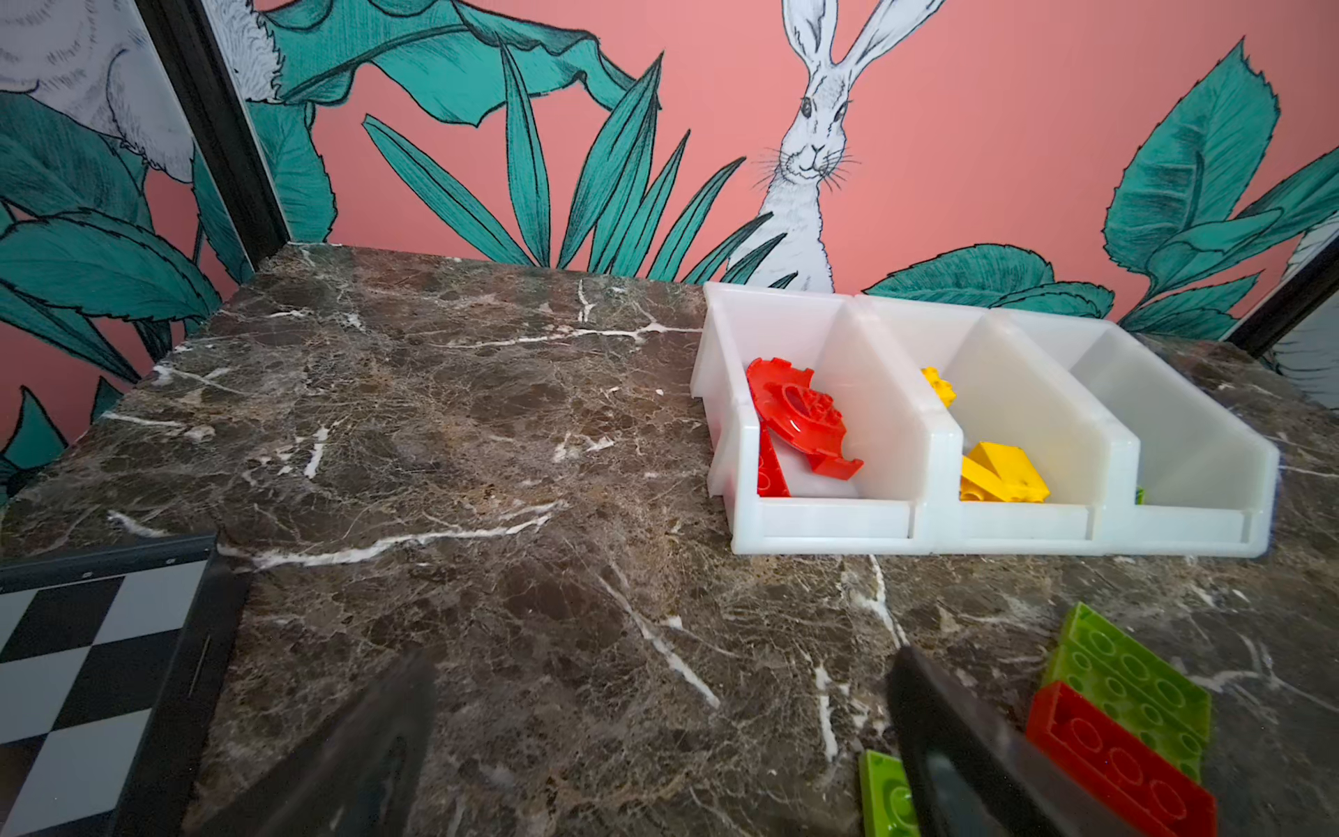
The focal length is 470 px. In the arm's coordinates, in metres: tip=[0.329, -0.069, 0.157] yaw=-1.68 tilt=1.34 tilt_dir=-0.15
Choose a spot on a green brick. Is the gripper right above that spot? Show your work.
Green brick: pixel (886, 792)
Where the gripper would land: below the image
Gap right in the image ≈ 0.122 m
Gap up in the image ≈ 0.013 m
Image right, in the arm's axes = (cos(yaw), sin(yaw)) = (cos(-1.68), sin(-1.68)) = (-0.109, -0.994)
Image up, in the arm's axes = (-sin(yaw), cos(yaw)) = (0.994, -0.109)
Move = gap right * image right + gap up * image up = 0.122 * (-0.109, -0.994) + 0.013 * (0.994, -0.109) = (0.000, -0.123) m
Goal = tip + move = (0.329, -0.069) + (0.000, -0.123) = (0.329, -0.192) m
Distance to move = sqrt(0.000^2 + (-0.123)^2) = 0.123 m
Lined up (within 0.02 m)? 0.123 >= 0.02, so no
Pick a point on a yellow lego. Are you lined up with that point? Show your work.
Yellow lego: pixel (1001, 478)
Where the gripper would land: below the image
Gap right in the image ≈ 0.252 m
Gap up in the image ≈ 0.166 m
Image right, in the arm's axes = (cos(yaw), sin(yaw)) = (cos(-1.68), sin(-1.68)) = (-0.109, -0.994)
Image up, in the arm's axes = (-sin(yaw), cos(yaw)) = (0.994, -0.109)
Move = gap right * image right + gap up * image up = 0.252 * (-0.109, -0.994) + 0.166 * (0.994, -0.109) = (0.138, -0.269) m
Goal = tip + move = (0.329, -0.069) + (0.138, -0.269) = (0.467, -0.338) m
Distance to move = sqrt(0.138^2 + (-0.269)^2) = 0.302 m
Lined up (within 0.02 m)? 0.302 >= 0.02, so no
